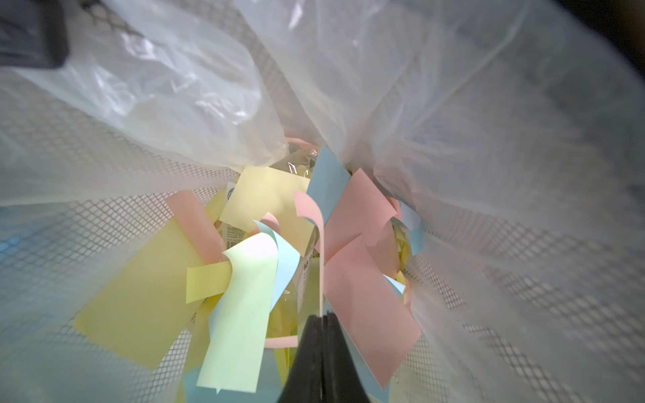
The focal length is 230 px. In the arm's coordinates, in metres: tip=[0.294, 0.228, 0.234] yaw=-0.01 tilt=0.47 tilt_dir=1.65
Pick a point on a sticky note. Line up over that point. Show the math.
Sticky note: at (265, 188)
Going straight down, the gripper lands at: (324, 279)
Gap right in the picture ≈ -0.048 m
Gap up in the picture ≈ 0.058 m
Picture right, in the arm's axes = (cos(yaw), sin(yaw)) = (cos(-0.01), sin(-0.01)) = (1.000, -0.010)
Picture up, in the arm's axes = (-sin(yaw), cos(yaw)) = (0.010, 1.000)
Move = gap right × picture right + gap up × picture up = -0.048 × (1.000, -0.010) + 0.058 × (0.010, 1.000) = (-0.047, 0.058) m
Target = tip + move = (0.294, 0.228) + (-0.047, 0.058) = (0.247, 0.286) m
Distance to move = √((-0.047)² + 0.058²) = 0.075 m
Already lined up (within 0.02 m)? 0.075 ≥ 0.02, so no
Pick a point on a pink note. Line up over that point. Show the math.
Pink note: at (381, 328)
Going straight down, the gripper lands at: (324, 279)
Gap right in the picture ≈ 0.038 m
Gap up in the picture ≈ -0.030 m
Picture right, in the arm's axes = (cos(yaw), sin(yaw)) = (cos(-0.01), sin(-0.01)) = (1.000, -0.010)
Picture up, in the arm's axes = (-sin(yaw), cos(yaw)) = (0.010, 1.000)
Move = gap right × picture right + gap up × picture up = 0.038 × (1.000, -0.010) + (-0.030) × (0.010, 1.000) = (0.038, -0.030) m
Target = tip + move = (0.294, 0.228) + (0.038, -0.030) = (0.332, 0.198) m
Distance to move = √(0.038² + (-0.030)²) = 0.048 m
Already lined up (within 0.02 m)? 0.048 ≥ 0.02, so no
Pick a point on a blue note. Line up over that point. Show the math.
Blue note: at (330, 177)
Going straight down, the gripper lands at: (324, 279)
Gap right in the picture ≈ 0.003 m
Gap up in the picture ≈ 0.065 m
Picture right, in the arm's axes = (cos(yaw), sin(yaw)) = (cos(-0.01), sin(-0.01)) = (1.000, -0.010)
Picture up, in the arm's axes = (-sin(yaw), cos(yaw)) = (0.010, 1.000)
Move = gap right × picture right + gap up × picture up = 0.003 × (1.000, -0.010) + 0.065 × (0.010, 1.000) = (0.004, 0.065) m
Target = tip + move = (0.294, 0.228) + (0.004, 0.065) = (0.298, 0.293) m
Distance to move = √(0.004² + 0.065²) = 0.065 m
Already lined up (within 0.02 m)? 0.065 ≥ 0.02, so no
